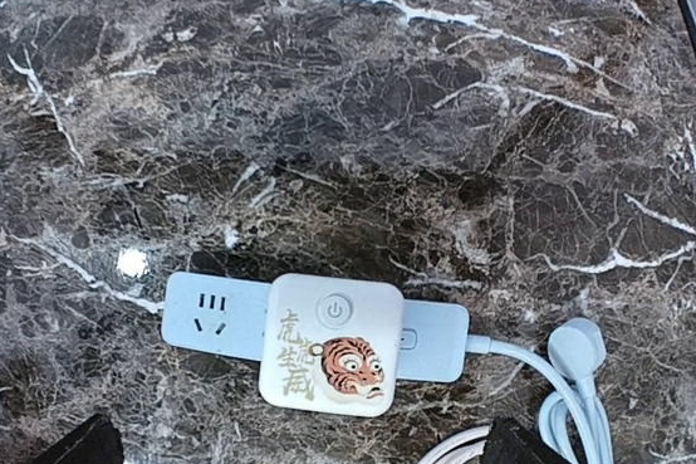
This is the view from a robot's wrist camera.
From the end effector fingertips to the light blue power strip it is 15.2 cm.
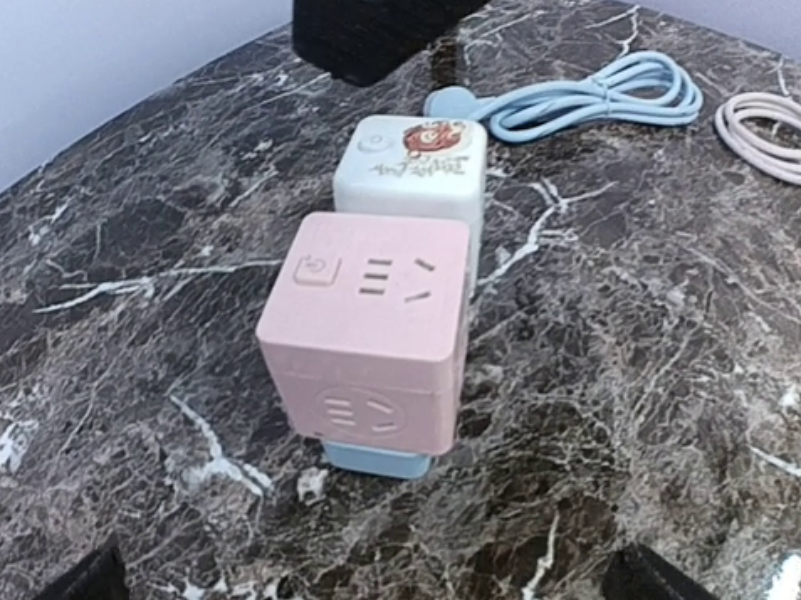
From the end effector fingertips to the pink adapter at pixel (361,331) it is 8.3 cm.
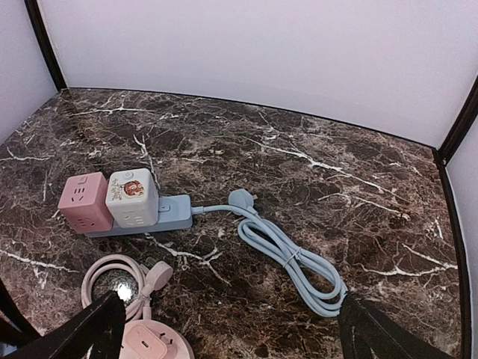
From the end effector fingertips to the pink cube at pixel (82,205) it is 26.7 cm.
